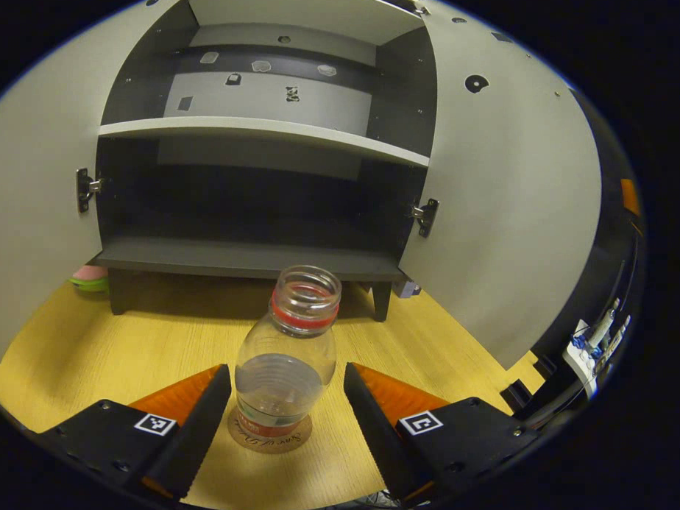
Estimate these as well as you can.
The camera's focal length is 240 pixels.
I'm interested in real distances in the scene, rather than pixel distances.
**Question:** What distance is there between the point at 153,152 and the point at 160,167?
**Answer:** approx. 1.9 inches

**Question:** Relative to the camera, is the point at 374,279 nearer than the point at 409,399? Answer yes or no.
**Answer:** no

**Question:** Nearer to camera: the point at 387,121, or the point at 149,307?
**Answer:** the point at 149,307

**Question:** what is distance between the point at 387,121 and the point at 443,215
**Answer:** approx. 11.8 inches

